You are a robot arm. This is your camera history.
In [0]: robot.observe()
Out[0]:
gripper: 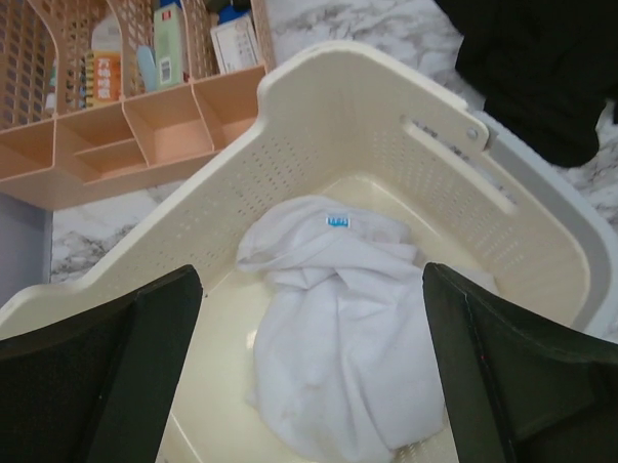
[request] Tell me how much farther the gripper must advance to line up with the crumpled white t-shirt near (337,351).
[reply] Around 6.0 cm
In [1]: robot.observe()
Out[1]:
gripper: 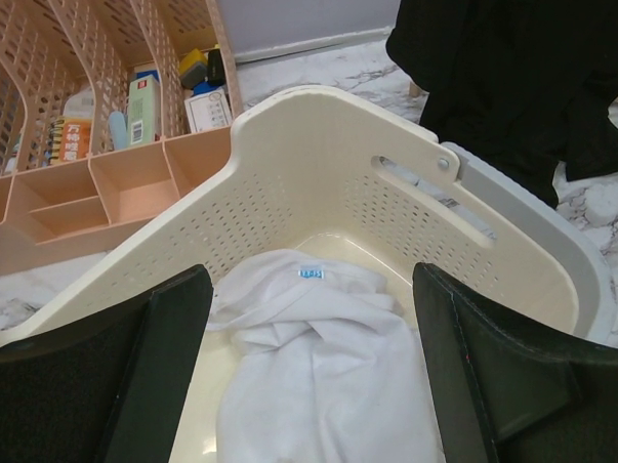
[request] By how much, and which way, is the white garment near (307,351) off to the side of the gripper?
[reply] 1.2 cm left
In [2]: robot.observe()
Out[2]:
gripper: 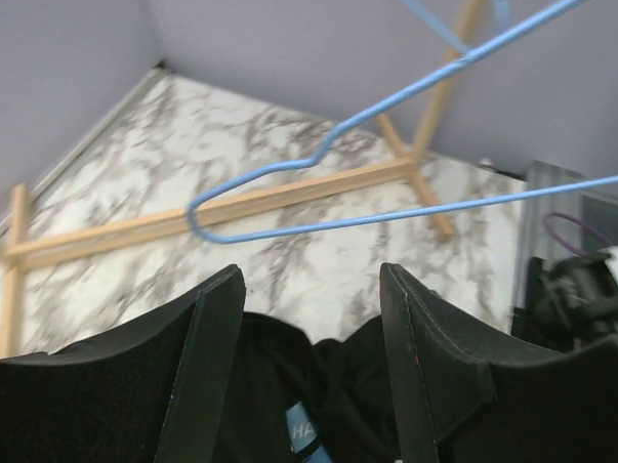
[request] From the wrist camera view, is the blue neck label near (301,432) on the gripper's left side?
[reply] Yes
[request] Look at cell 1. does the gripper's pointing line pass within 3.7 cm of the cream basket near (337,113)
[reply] No
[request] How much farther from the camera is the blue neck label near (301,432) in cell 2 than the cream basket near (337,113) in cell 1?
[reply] 9.1 cm
